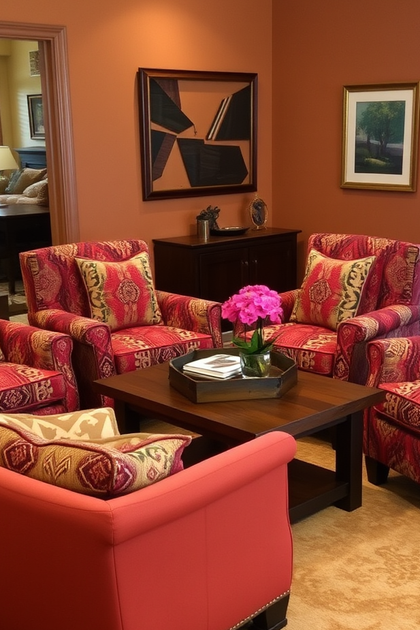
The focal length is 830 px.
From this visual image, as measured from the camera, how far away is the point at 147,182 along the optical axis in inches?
228

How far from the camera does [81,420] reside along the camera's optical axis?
2545 millimetres

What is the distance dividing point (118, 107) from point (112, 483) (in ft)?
13.1

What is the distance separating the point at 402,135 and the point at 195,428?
325cm

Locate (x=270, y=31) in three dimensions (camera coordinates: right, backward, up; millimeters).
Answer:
(467, -6421, 2175)

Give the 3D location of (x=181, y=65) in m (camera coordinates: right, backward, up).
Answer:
(-0.20, -5.88, 1.75)

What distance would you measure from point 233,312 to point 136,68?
111 inches

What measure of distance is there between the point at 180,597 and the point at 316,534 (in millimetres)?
1241

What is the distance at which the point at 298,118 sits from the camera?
20.9 ft

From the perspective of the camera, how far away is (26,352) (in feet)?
13.8

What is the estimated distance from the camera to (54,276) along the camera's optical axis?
4.75 meters

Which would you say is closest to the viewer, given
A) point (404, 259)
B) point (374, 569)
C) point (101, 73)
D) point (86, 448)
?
point (86, 448)

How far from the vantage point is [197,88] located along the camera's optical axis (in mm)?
6020

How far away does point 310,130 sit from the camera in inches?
248

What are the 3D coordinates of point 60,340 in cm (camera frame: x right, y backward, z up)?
(-73, -409, -12)

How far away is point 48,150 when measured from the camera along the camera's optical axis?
5394mm

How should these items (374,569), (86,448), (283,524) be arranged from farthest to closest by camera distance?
1. (374,569)
2. (283,524)
3. (86,448)

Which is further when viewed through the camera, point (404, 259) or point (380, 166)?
point (380, 166)

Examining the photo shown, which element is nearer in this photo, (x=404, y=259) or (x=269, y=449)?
(x=269, y=449)

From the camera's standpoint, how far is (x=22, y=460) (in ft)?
7.09

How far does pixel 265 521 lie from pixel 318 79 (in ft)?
14.5

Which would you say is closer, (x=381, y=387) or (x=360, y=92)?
(x=381, y=387)

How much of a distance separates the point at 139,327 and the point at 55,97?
1594 mm
